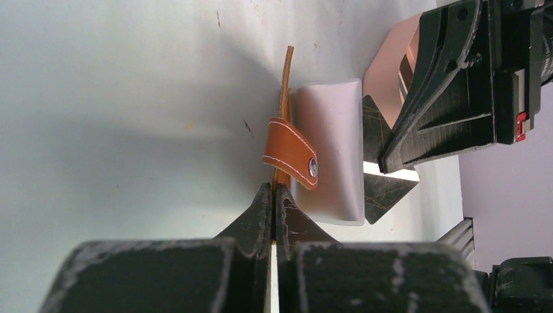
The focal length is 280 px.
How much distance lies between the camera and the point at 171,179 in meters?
0.149

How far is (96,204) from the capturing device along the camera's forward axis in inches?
4.85

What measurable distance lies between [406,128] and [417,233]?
0.897 ft

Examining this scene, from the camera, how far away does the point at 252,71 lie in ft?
0.643

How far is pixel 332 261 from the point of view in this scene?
0.106ft

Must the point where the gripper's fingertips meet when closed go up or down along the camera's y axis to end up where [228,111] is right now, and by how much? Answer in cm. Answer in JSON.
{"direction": "up", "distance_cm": 4.7}

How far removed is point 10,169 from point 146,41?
0.271ft

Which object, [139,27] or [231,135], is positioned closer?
[139,27]

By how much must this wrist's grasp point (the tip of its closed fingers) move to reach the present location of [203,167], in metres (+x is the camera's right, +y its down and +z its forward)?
(-0.042, -0.012, 0.014)

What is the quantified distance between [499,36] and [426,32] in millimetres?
46

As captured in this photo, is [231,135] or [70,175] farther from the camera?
[231,135]

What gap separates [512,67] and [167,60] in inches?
8.54

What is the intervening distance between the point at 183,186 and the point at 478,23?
0.681 ft

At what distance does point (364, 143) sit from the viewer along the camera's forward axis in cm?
19.4

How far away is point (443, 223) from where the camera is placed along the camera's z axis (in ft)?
1.648

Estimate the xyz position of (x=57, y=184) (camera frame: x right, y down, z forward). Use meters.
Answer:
(-0.091, 0.011, 0.114)

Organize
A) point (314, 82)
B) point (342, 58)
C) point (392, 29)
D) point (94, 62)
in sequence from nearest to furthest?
point (94, 62), point (314, 82), point (342, 58), point (392, 29)

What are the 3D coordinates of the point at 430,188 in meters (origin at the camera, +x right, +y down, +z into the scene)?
(0.253, 0.052, 0.464)

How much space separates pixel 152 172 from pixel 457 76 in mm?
206

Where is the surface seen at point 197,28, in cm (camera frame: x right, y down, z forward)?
(-4.8, -7.7, 16.6)

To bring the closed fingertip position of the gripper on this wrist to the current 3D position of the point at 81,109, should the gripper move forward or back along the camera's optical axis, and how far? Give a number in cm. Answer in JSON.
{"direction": "back", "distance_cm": 2.8}

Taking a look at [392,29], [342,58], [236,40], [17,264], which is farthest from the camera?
[392,29]

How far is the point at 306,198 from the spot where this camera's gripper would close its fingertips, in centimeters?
2.7

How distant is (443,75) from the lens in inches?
7.36

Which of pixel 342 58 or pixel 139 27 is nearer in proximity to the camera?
pixel 139 27

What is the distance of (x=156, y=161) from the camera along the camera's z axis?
144 millimetres

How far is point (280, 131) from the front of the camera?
4.99 inches
